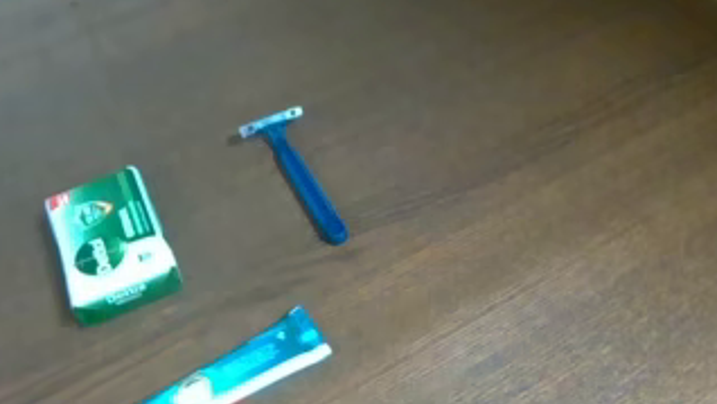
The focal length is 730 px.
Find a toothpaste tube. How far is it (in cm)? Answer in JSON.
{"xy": [287, 348], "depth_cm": 38.4}
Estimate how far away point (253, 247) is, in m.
0.44
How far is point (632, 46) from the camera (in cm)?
56.3
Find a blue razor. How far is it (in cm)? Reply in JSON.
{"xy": [267, 125], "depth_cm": 49.8}
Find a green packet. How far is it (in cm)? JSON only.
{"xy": [118, 260], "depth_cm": 40.2}
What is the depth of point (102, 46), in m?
0.57
